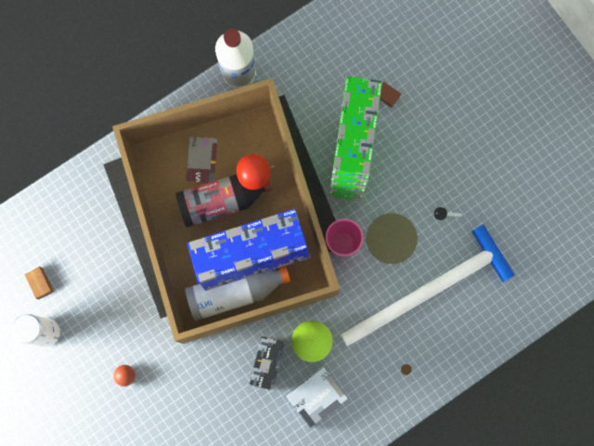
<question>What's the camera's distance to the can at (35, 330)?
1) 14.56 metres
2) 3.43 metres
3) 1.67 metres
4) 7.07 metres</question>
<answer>3</answer>
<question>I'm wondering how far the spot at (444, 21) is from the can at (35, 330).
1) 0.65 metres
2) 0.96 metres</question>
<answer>2</answer>
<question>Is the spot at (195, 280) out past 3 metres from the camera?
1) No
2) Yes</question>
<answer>1</answer>
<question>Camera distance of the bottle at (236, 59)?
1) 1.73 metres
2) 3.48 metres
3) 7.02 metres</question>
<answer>1</answer>
